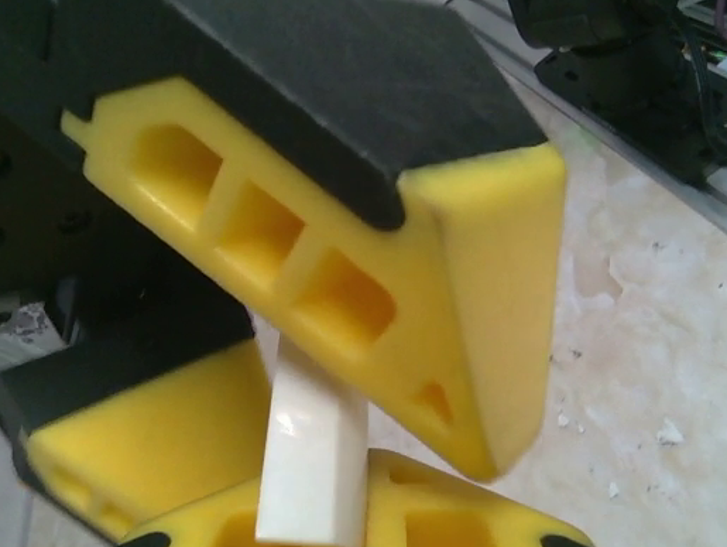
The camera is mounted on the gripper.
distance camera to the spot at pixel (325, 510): 63 millimeters
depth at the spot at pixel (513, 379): 64 millimeters
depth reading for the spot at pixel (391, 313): 63 millimeters
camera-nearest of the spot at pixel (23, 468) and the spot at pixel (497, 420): the spot at pixel (497, 420)
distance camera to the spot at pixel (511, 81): 519 millimeters
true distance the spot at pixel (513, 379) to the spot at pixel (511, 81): 508 millimeters
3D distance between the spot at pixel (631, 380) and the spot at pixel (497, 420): 300 millimeters
